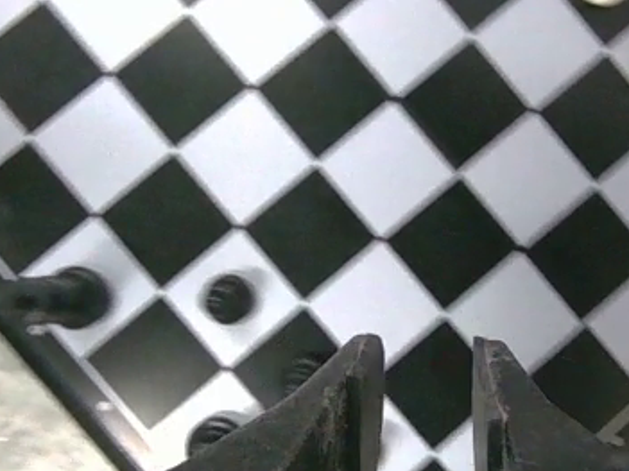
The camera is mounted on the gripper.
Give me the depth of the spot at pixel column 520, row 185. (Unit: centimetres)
24.5 cm.
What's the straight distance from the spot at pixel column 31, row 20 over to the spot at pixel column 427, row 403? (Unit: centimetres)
17.3 cm.
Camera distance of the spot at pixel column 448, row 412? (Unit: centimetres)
24.4 cm.
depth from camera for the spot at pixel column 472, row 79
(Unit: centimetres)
24.9 cm.
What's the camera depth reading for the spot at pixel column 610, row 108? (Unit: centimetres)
24.3 cm.
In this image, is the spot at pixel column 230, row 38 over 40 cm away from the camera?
No.
